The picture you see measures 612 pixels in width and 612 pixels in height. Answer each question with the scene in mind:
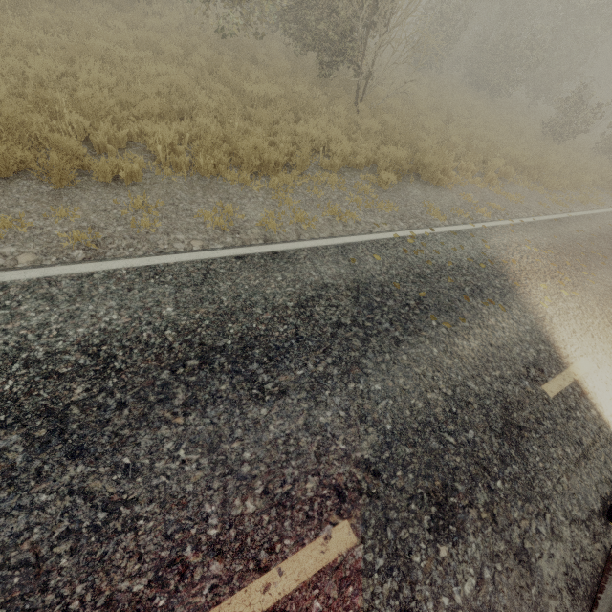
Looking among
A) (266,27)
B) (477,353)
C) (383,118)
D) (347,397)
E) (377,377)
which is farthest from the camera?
(266,27)

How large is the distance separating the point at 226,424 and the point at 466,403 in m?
2.86

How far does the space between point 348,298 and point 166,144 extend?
4.23 metres

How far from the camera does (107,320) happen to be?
127 inches

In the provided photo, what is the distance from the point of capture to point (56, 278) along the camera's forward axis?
11.3 feet

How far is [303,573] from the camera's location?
2283 millimetres

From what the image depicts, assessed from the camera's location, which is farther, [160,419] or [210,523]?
[160,419]

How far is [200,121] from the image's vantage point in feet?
22.3

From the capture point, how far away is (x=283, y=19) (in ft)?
40.7

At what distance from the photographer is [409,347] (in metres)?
4.11

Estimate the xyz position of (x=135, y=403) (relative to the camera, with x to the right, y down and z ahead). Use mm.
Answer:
(-1533, 872, 2748)

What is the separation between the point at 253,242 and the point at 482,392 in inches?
155

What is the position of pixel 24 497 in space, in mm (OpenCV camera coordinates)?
(-1972, 1342, 2143)

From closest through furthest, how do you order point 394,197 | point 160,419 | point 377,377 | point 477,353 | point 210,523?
point 210,523, point 160,419, point 377,377, point 477,353, point 394,197

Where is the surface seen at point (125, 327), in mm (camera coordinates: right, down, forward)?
(-1903, 227, 3230)

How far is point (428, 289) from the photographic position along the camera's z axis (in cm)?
516

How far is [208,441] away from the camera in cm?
270

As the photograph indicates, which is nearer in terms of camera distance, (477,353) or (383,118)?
(477,353)

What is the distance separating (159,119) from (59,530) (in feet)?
24.9

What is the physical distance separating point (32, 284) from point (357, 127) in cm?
1025

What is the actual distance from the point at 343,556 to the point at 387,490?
0.68 m

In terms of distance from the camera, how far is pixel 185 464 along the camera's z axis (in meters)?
2.54

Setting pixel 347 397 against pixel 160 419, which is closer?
pixel 160 419
